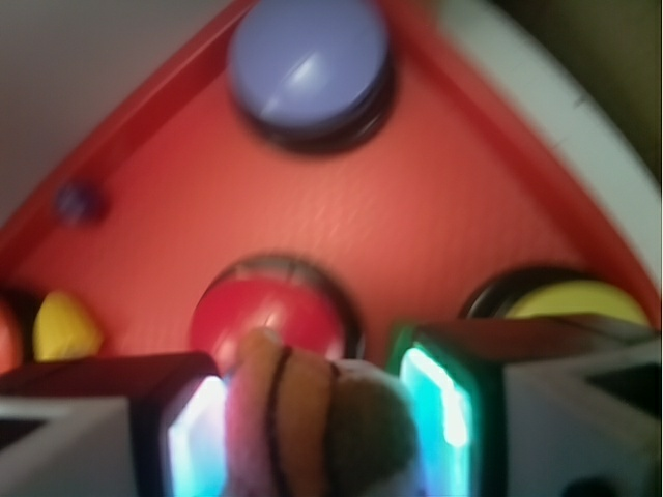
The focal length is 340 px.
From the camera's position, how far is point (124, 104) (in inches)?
7.34

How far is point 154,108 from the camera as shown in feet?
0.611

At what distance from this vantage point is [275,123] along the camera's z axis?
154 millimetres

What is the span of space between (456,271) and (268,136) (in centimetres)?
11.7

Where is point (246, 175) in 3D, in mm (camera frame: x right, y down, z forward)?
(-37, -42, 185)

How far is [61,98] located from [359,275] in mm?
183

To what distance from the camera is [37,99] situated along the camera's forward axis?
0.162 meters

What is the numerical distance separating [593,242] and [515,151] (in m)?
0.056

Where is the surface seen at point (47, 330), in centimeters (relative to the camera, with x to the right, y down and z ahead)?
(-14.9, 4.3, 18.0)

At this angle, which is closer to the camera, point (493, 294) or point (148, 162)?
point (493, 294)

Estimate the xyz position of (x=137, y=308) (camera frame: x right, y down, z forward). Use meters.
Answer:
(-0.102, 0.031, 0.193)

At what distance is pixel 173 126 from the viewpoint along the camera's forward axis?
0.631 ft

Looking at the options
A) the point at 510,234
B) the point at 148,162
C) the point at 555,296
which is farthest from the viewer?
the point at 148,162

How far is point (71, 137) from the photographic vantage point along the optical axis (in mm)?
187

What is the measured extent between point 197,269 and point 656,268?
0.798ft

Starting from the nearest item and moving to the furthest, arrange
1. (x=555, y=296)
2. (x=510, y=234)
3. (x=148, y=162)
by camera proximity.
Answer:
1. (x=555, y=296)
2. (x=510, y=234)
3. (x=148, y=162)

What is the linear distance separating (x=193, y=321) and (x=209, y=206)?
0.065 metres

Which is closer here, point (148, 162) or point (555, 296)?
point (555, 296)

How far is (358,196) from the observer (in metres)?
0.176

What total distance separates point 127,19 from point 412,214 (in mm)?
173

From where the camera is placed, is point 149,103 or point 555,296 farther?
point 149,103

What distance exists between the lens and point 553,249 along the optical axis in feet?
0.534

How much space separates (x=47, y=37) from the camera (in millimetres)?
142
